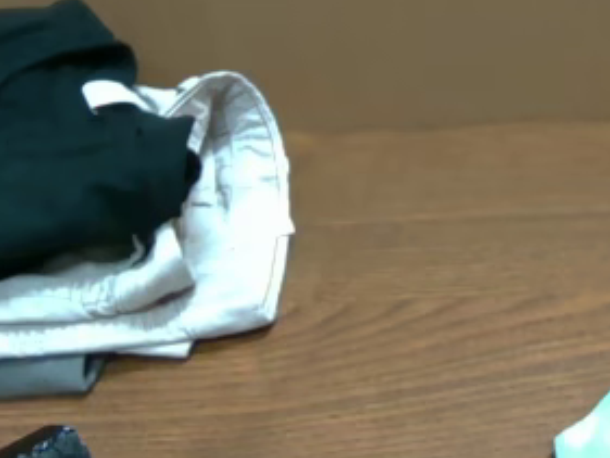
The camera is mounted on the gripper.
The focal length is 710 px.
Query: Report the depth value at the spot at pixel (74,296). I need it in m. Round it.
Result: ~0.36 metres
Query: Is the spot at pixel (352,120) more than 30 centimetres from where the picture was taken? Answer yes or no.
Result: Yes
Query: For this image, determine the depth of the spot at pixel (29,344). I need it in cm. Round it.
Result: ~36 centimetres
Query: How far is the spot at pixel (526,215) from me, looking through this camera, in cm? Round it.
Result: ~46 centimetres
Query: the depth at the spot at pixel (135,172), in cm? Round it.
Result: ~37 centimetres
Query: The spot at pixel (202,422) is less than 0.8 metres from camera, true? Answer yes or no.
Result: Yes
